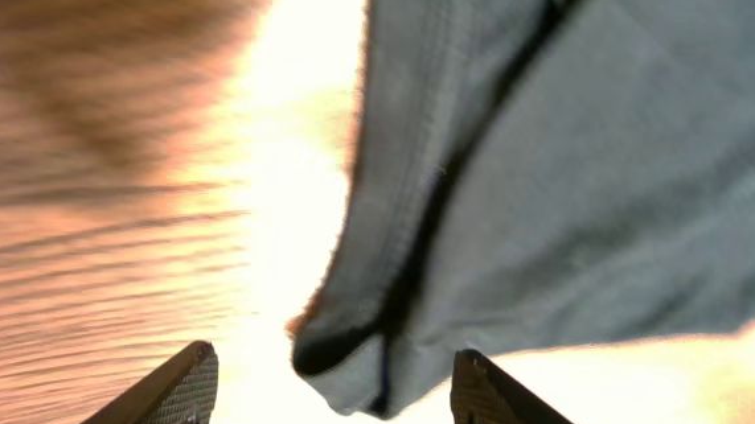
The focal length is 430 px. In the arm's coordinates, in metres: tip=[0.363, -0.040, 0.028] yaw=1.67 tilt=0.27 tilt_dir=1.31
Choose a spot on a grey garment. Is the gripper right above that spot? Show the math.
Grey garment: at (552, 229)
Spot straight below the gripper: (302, 260)
Gap right in the picture ≈ 0.090 m
Gap up in the picture ≈ -0.005 m (measured parallel to the ground, though from here the point appears above the landing spot)
Picture right, in the arm's axes = (cos(yaw), sin(yaw)) = (cos(1.67), sin(1.67)) = (-0.099, 0.995)
Picture up, in the arm's axes = (-sin(yaw), cos(yaw)) = (-0.995, -0.099)
Move = gap right × picture right + gap up × picture up = 0.090 × (-0.099, 0.995) + (-0.005) × (-0.995, -0.099) = (-0.004, 0.090) m
Goal = tip + move = (0.363, -0.040) + (-0.004, 0.090) = (0.359, 0.050) m
Length of the move = √((-0.004)² + 0.090²) = 0.090 m
Lined up (within 0.02 m)? 0.090 ≥ 0.02, so no
